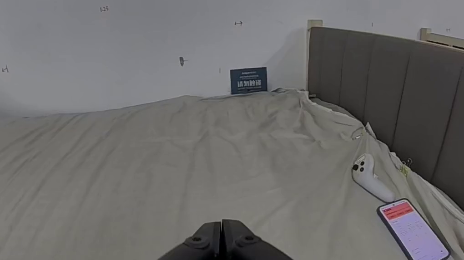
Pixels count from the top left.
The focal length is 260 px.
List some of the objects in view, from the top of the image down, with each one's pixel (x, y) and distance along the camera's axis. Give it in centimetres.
dark blue sign card: [247, 80]; 123.1 cm
white game controller: [363, 174]; 49.2 cm

